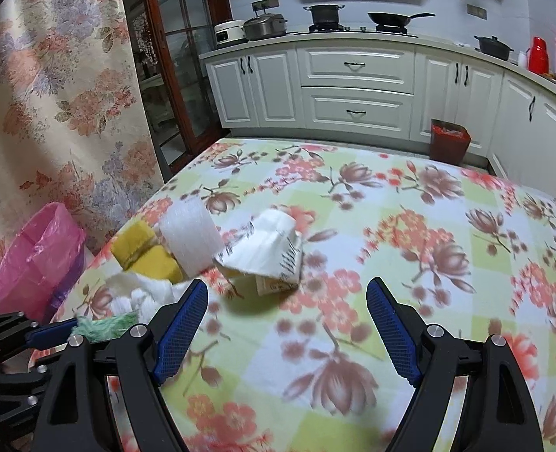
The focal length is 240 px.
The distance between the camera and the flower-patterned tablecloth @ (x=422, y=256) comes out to twenty centimetres.
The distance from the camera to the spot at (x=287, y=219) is twenty centimetres.
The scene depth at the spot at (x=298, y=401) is fourteen centimetres.
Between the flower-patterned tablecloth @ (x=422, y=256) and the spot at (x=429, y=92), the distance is one hundred thirty-eight centimetres.
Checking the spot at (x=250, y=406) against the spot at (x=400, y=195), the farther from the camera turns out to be the spot at (x=400, y=195).
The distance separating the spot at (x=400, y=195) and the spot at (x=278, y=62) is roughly one hundred forty-eight centimetres.
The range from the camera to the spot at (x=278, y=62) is one hundred thirty-one centimetres.
